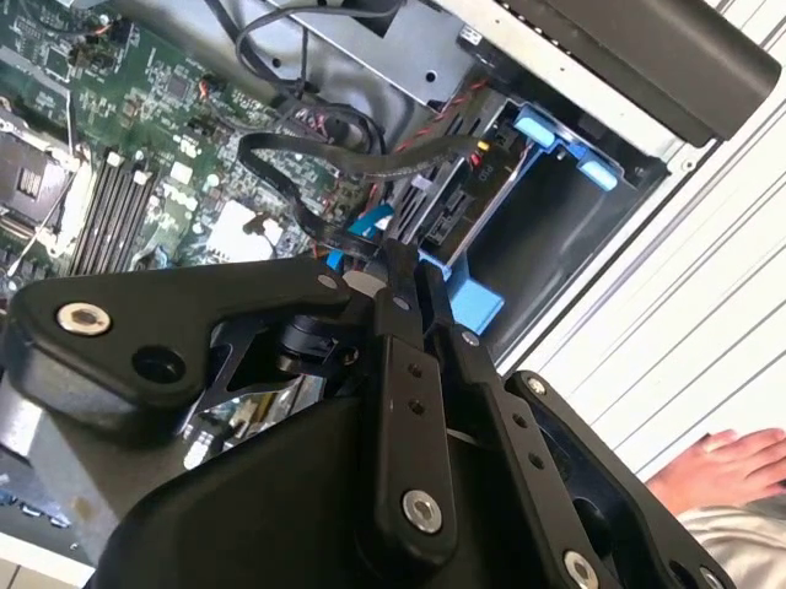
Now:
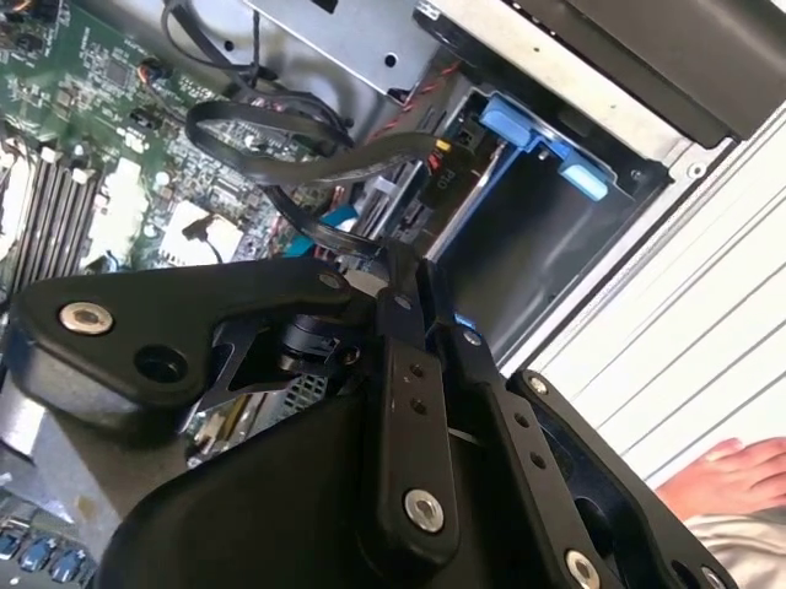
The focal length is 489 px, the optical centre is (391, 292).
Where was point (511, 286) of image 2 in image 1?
[532, 269]
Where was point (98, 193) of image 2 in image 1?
[153, 193]
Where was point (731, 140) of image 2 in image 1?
[715, 140]
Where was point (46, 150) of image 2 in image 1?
[112, 155]
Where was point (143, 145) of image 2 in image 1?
[196, 150]
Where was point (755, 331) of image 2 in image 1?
[746, 321]
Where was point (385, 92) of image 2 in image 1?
[425, 103]
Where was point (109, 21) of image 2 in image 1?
[173, 42]
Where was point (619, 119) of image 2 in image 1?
[627, 124]
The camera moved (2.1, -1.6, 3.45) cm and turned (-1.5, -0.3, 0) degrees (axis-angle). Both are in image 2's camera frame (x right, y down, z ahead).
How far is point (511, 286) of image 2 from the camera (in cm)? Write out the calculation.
Match in image 1: (532, 269)
Lens distortion: small
Without the rotation = (532, 269) rotated by (1.5, 0.3, 0) degrees = (535, 256)
Shift in y = 256 − 286 = -30 px
Pixels from centre = 256 − 292 = -36 px
Depth = (focal length × move down − pixels from centre × move ahead) ÷ shift = (489 × (-1.6) − (-36) × 3.45) ÷ (-30) = (-782.4 − (-124.2)) ÷ (-30) = -658.2 ÷ (-30) = 21.9 cm
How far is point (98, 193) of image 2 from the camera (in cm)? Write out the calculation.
Match in image 1: (153, 193)
Lens distortion: small
Without the rotation = (153, 193) rotated by (1.5, 0.3, 0) degrees = (155, 180)
Shift in x = 155 − 98 = 57 px
Pixels from centre = 155 − 391 = -236 px
Depth = (focal length × move right − pixels from centre × move ahead) ÷ shift = (489 × 2.1 − (-236) × 3.45) ÷ 57 = (1026.9 − (-814.2)) ÷ 57 = 1841.1 ÷ 57 = 32.3 cm
